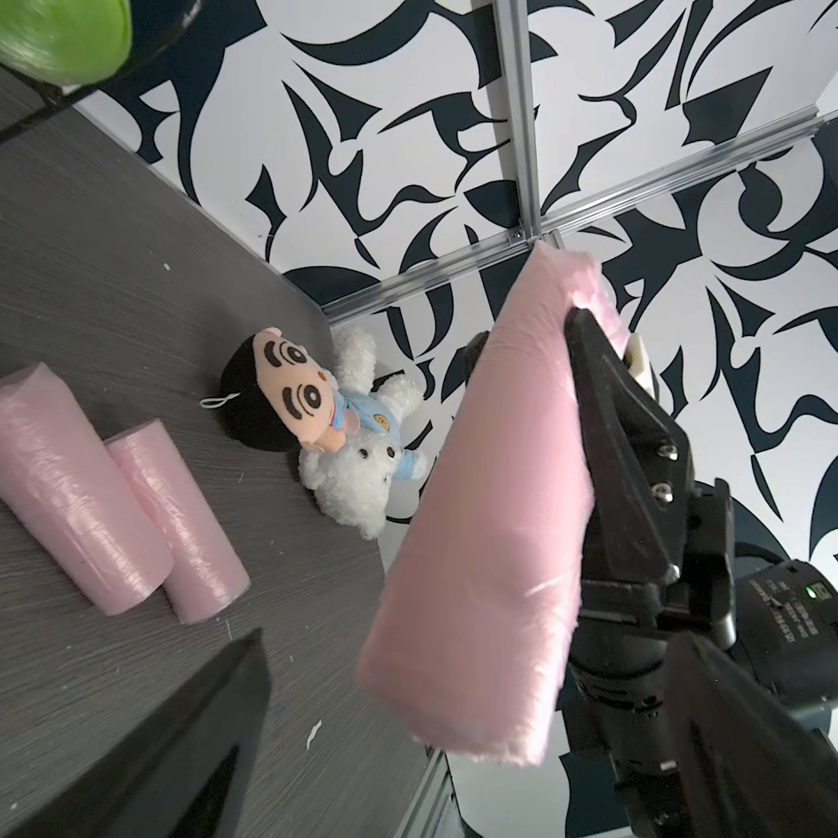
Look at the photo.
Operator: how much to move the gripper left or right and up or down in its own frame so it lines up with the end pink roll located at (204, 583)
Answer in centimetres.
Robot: 18.5 cm to the left, then 17.7 cm down.
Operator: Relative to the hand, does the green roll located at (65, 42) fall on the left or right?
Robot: Left.
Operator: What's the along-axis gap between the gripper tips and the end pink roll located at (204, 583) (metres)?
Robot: About 0.188 m.
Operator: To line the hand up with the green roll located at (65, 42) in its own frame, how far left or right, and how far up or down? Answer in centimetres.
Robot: 12.7 cm to the left, then 11.7 cm up.
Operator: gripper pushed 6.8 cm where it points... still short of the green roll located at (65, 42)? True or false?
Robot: True.
